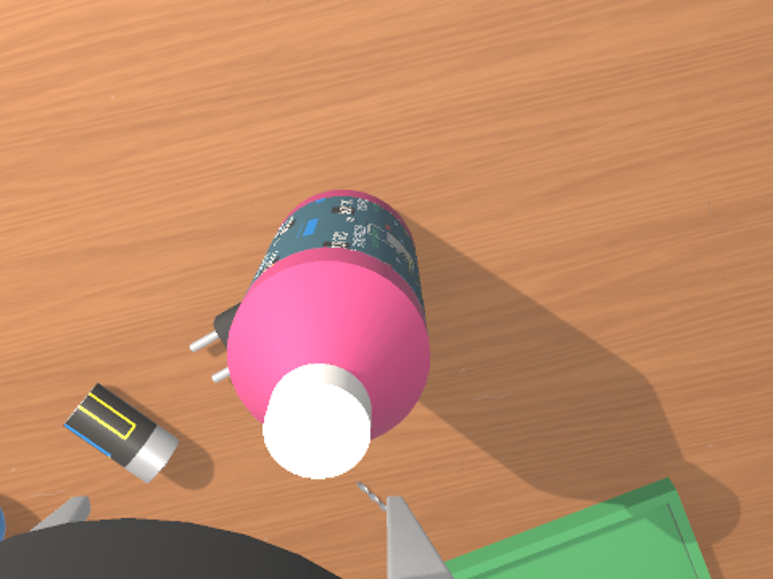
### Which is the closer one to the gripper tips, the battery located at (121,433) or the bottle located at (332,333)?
the bottle

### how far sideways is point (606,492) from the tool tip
14.8 cm right

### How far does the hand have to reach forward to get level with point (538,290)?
around 22.4 cm

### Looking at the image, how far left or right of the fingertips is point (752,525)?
22.9 cm right

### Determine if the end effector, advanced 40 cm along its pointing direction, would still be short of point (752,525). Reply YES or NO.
NO

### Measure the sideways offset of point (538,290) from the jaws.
10.5 cm right

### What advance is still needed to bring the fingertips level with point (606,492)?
around 22.1 cm

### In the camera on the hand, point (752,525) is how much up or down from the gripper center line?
17.0 cm down

